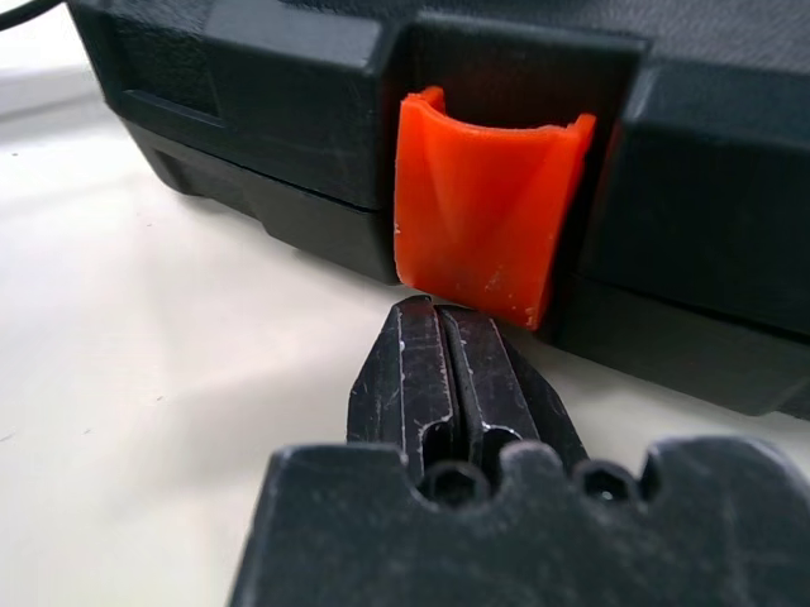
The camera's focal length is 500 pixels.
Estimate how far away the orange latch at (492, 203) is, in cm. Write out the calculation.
Physical span ~ 2.7 cm
Edges: (395, 177), (563, 223)
Span in the image = sqrt((563 - 395)**2 + (223 - 177)**2) = 174 px
Depth = focal length * physical span / span in the image = 500 * 2.7 / 174 = 7.8 cm
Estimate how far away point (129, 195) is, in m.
0.15
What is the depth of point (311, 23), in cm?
7.6
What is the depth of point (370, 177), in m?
0.09
